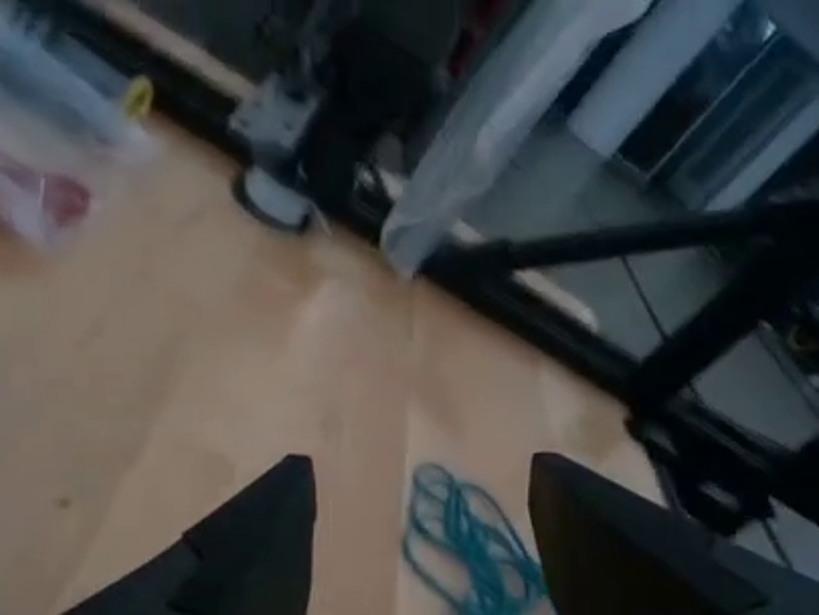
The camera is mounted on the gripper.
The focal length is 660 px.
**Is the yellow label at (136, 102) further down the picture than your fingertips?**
No.

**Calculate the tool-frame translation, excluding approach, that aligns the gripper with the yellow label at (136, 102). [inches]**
The gripper should go 6.7 in left and 3.0 in up.

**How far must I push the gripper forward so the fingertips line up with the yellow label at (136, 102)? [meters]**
0.383 m along the approach axis.

